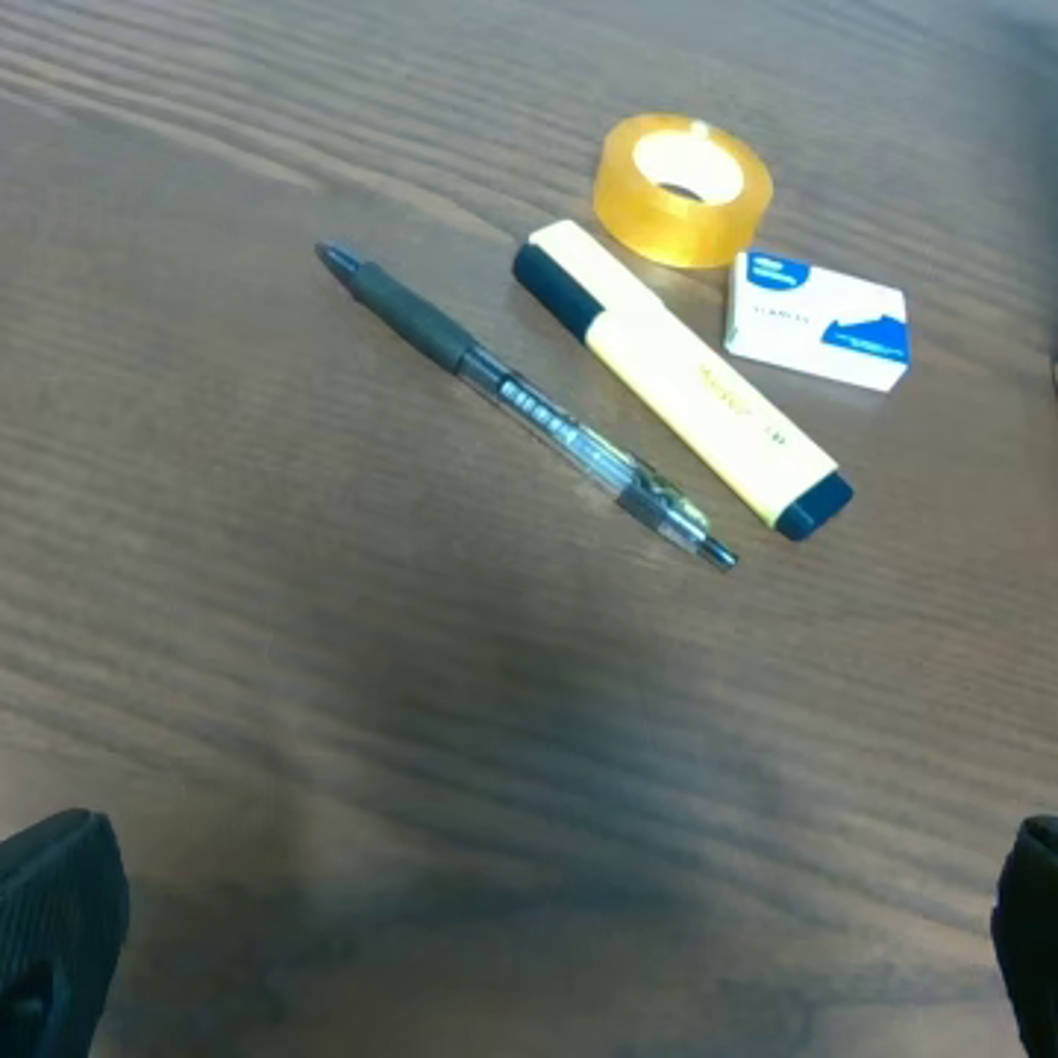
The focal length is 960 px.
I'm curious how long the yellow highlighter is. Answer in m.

I make the yellow highlighter about 0.115 meters.

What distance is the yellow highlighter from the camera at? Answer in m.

Close to 0.255 meters.

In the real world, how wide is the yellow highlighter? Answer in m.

roughly 0.023 meters

